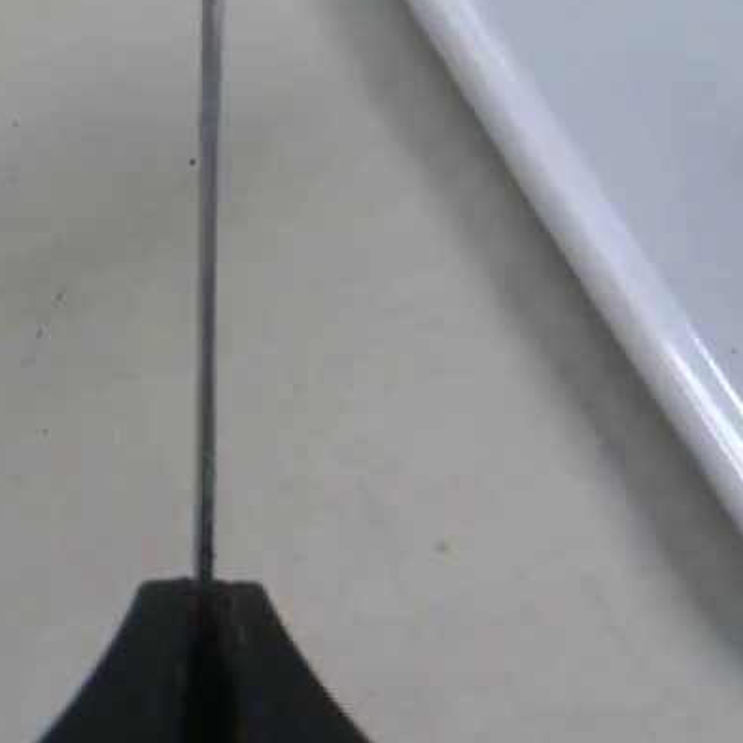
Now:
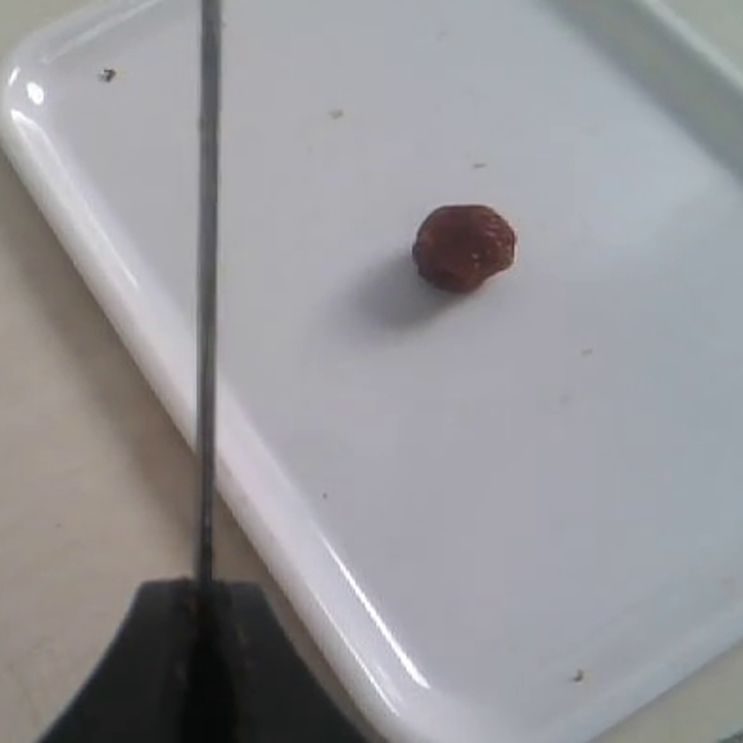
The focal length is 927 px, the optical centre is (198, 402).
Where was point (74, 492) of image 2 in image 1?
[435, 318]
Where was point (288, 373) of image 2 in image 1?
[698, 208]
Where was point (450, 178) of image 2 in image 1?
out of view
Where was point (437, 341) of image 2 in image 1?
out of view
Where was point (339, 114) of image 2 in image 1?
out of view
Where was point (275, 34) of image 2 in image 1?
out of view
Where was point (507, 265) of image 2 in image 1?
out of view
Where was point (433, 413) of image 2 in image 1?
out of view
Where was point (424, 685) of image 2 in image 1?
out of view
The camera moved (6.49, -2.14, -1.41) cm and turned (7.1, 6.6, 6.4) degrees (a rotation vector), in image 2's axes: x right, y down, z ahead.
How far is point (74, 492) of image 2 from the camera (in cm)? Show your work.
In image 1: (435, 318)
Lens distortion: small
Corrected for the turn = (435, 318) rotated by (-7.1, -6.6, -6.4) degrees = (319, 414)
Shift in x = 319 - 74 = 245 px
Pixels from centre = 319 - 198 = 121 px
Depth = (focal length * move right - pixels from centre * move ahead) / shift = (927 * 6.49 - 121 * (-1.41)) / 245 = (6016.23 - (-170.61)) / 245 = 6186.84 / 245 = 25.3 cm
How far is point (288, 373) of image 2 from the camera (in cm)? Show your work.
In image 1: (698, 208)
Lens distortion: small
Corrected for the turn = (698, 208) rotated by (-7.1, -6.6, -6.4) degrees = (543, 287)
Shift in x = 543 - 288 = 255 px
Pixels from centre = 543 - 198 = 345 px
Depth = (focal length * move right - pixels from centre * move ahead) / shift = (927 * 6.49 - 345 * (-1.41)) / 255 = (6016.23 - (-486.45)) / 255 = 6502.68 / 255 = 25.5 cm
